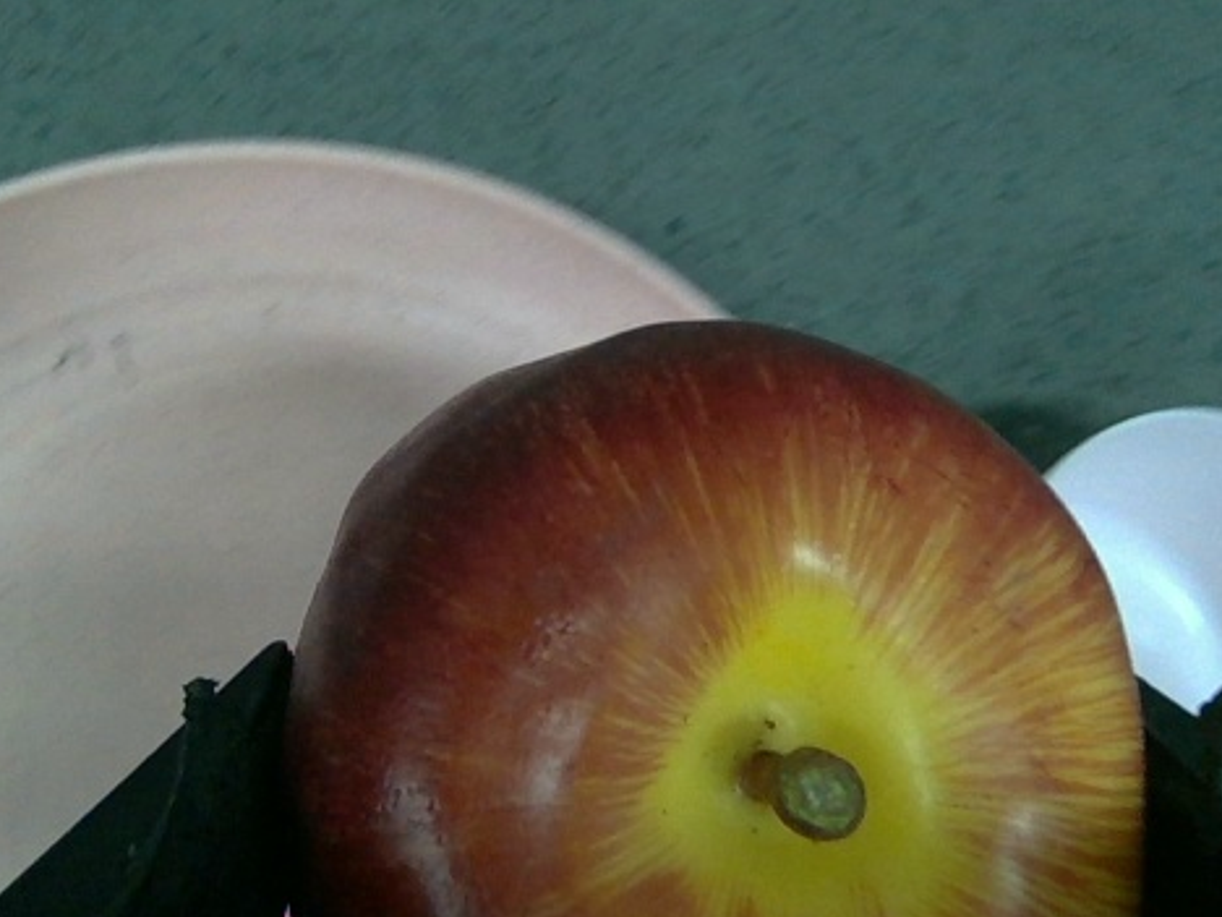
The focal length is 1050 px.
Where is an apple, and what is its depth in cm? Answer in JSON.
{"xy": [716, 732], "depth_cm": 7.3}
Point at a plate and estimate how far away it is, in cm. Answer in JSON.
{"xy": [61, 437], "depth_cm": 18.1}
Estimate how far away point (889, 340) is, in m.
0.25
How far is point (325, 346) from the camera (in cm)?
19.5
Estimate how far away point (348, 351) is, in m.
0.20
